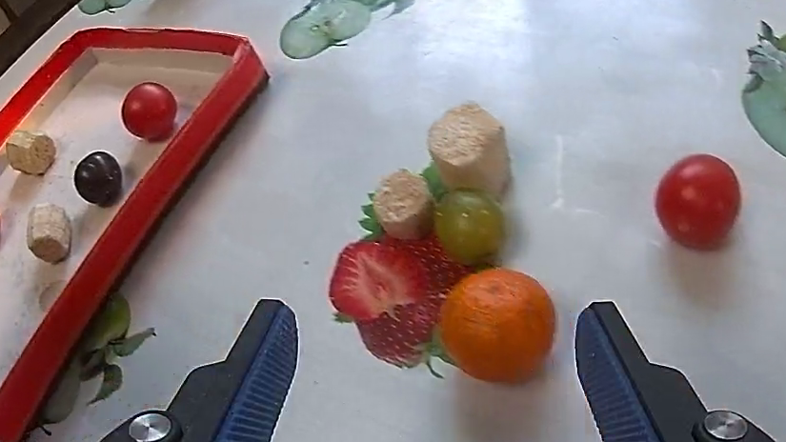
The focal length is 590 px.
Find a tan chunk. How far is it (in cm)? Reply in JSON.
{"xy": [467, 143], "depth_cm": 21.2}
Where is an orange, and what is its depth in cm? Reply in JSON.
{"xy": [499, 314], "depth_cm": 16.5}
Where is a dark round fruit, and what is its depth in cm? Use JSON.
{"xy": [96, 177], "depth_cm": 27.1}
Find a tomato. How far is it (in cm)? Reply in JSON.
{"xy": [700, 190], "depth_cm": 18.1}
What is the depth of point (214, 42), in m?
0.316
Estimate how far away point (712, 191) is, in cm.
17.9
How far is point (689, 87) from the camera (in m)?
0.243
